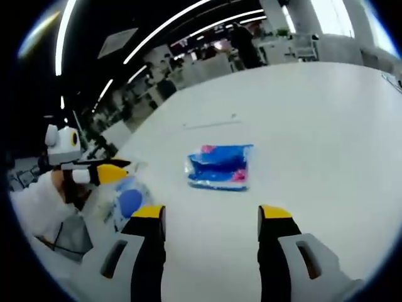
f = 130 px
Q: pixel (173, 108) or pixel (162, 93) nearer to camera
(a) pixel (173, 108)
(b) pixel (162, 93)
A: (a) pixel (173, 108)
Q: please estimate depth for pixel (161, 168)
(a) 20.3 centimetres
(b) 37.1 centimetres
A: (b) 37.1 centimetres
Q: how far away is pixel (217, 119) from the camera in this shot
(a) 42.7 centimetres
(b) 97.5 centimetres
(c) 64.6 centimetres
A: (a) 42.7 centimetres
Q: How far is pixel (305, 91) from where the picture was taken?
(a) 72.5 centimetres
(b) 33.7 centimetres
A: (b) 33.7 centimetres
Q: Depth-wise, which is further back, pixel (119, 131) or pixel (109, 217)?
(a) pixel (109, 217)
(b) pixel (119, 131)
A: (b) pixel (119, 131)
